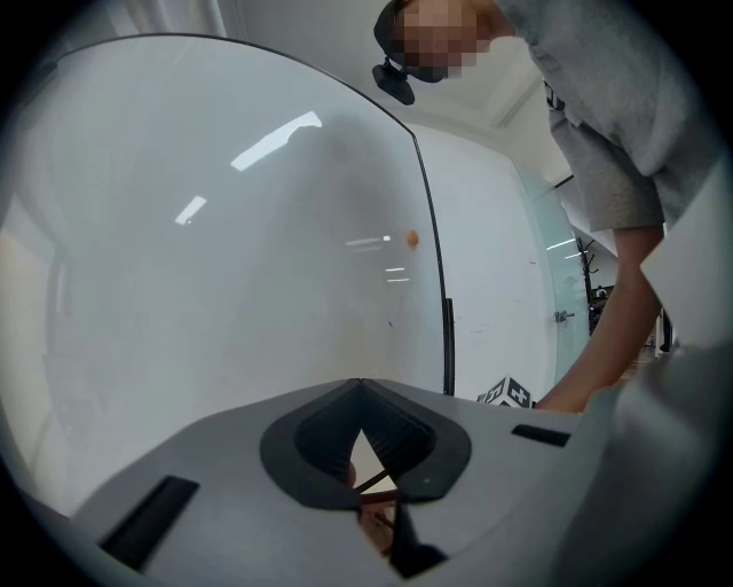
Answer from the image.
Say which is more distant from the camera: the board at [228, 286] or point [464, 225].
point [464, 225]
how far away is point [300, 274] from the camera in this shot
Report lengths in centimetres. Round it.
21 cm
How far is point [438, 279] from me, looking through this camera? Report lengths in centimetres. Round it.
46 cm
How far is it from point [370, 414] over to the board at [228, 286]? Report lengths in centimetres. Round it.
19 cm
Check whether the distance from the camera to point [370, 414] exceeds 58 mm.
yes
